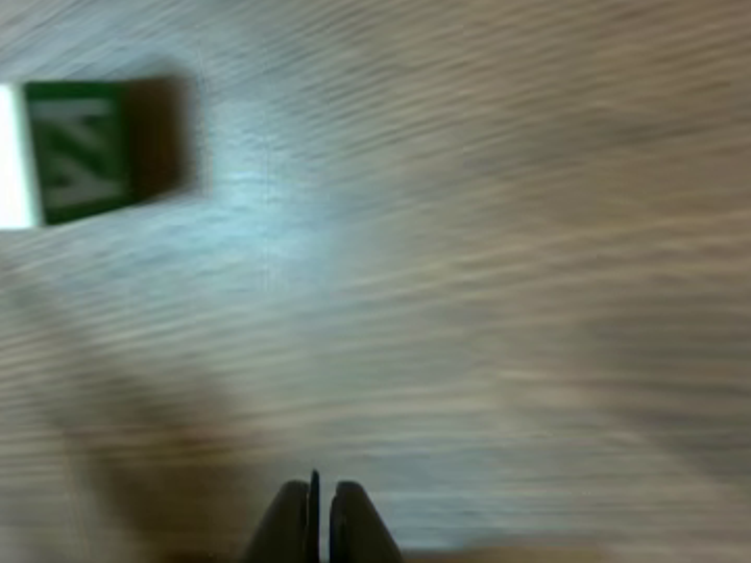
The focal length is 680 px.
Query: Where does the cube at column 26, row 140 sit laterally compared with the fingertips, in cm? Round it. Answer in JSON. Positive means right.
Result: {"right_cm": -6}
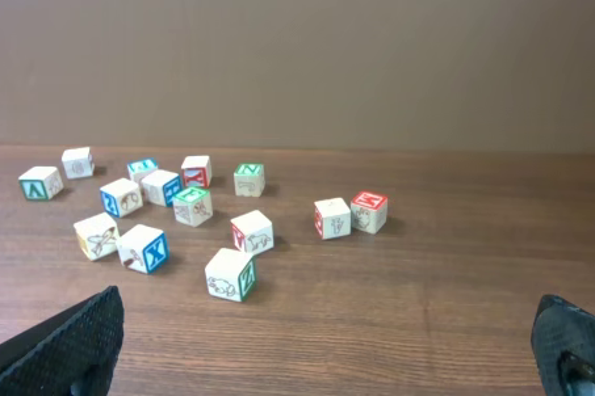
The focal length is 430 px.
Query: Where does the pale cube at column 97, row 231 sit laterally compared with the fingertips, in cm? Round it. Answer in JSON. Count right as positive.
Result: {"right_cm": -22}
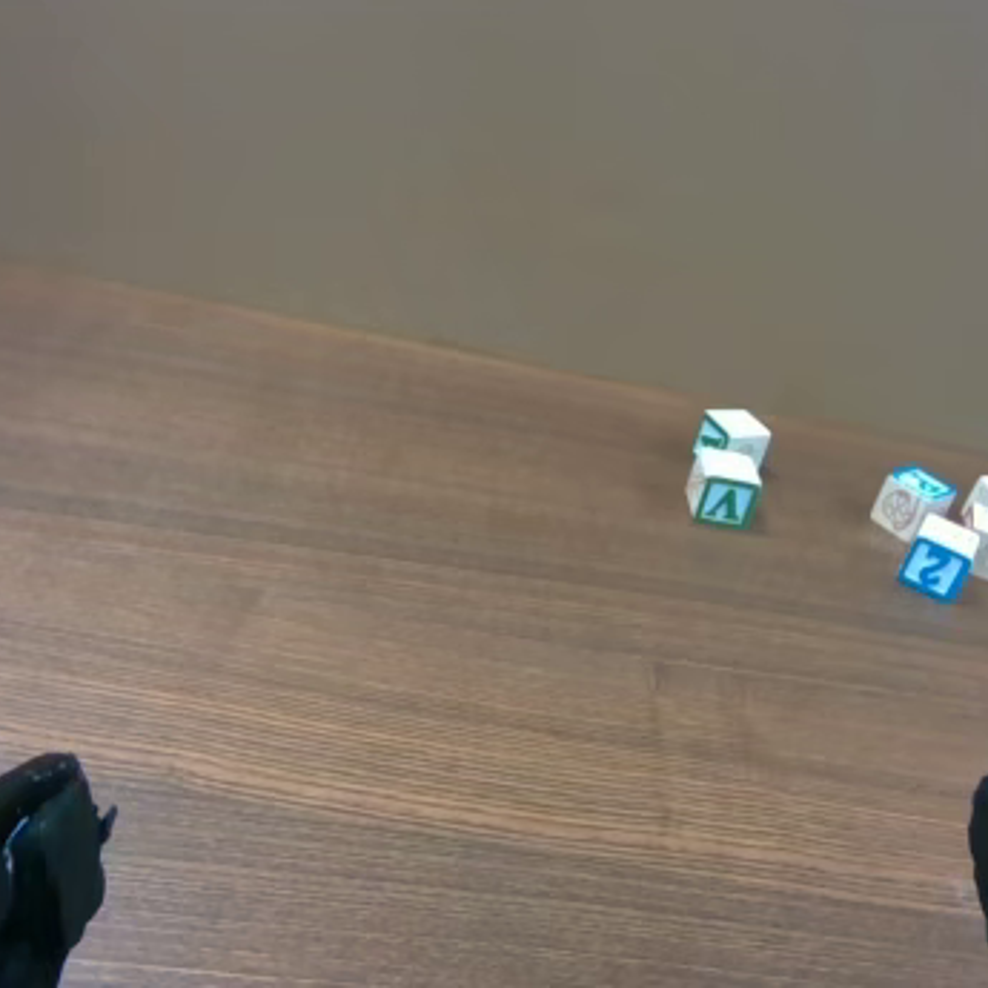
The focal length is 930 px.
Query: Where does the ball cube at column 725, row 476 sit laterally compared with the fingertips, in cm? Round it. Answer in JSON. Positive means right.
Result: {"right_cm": 9}
